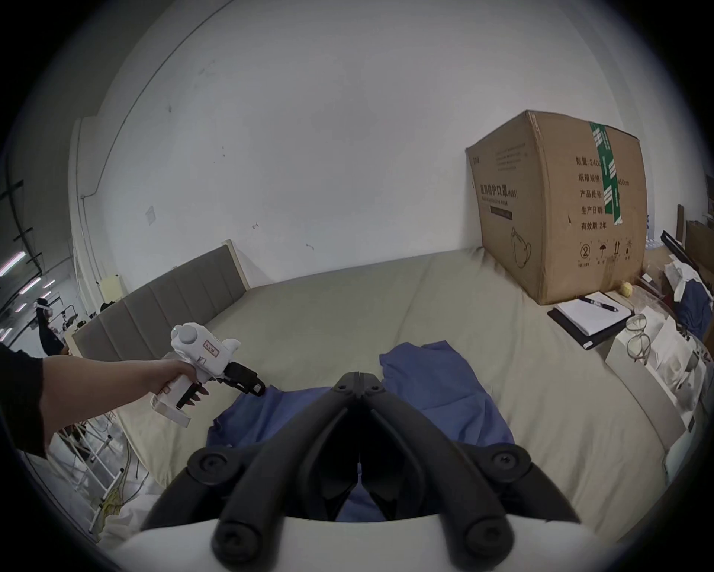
The real-world distance between point 312,121 and point 188,229 is approximately 1291 mm.
Looking at point 413,160 and point 221,301, what sits nearer the lens is point 413,160.
The distance from the camera to point 457,301 is 574 mm.
Of the pair point 257,253 and point 312,121, the one farther out is point 257,253.
Along the camera's viewing axis, point 188,229 is 1329 mm out.
The distance from point 457,301 to point 413,160 is 713 mm.
Relative to the camera, point 235,212 sits at a depth of 1189 mm.
